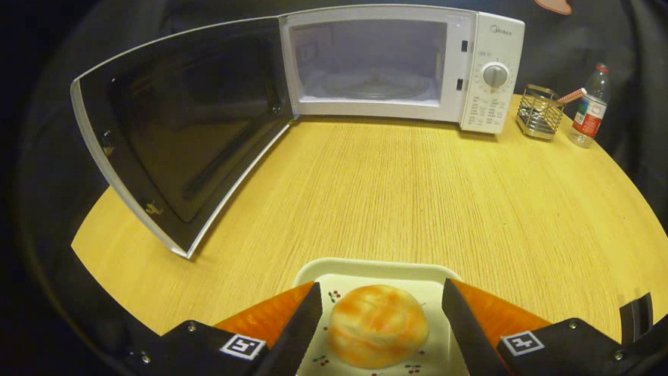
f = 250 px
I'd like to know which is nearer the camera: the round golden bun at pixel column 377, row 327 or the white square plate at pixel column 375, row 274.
round golden bun

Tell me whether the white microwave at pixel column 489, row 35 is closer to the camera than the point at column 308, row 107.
yes

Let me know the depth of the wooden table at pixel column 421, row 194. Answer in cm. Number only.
29.3

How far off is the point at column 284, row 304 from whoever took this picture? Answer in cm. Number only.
11.9

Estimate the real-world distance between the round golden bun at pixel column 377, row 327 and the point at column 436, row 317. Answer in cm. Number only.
7.1

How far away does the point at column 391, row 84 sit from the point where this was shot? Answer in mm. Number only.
384

